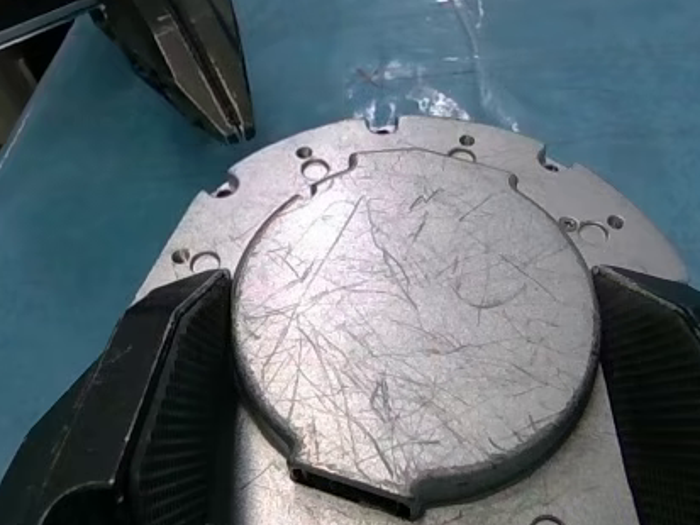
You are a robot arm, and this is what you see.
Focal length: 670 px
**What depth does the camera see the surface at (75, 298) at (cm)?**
roughly 17.6cm

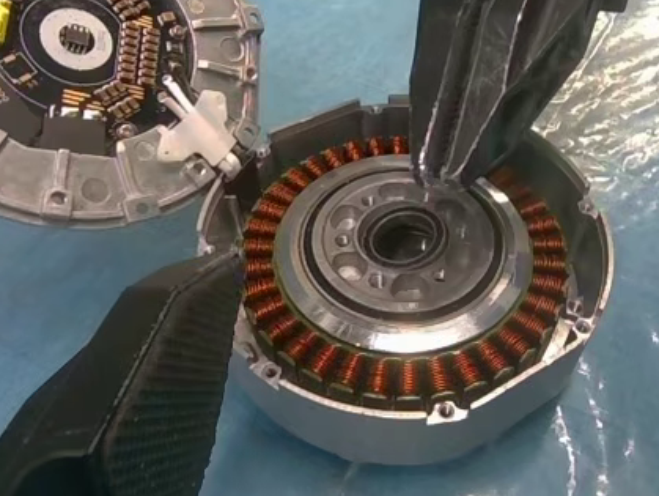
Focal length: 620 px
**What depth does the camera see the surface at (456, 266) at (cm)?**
roughly 14.2cm

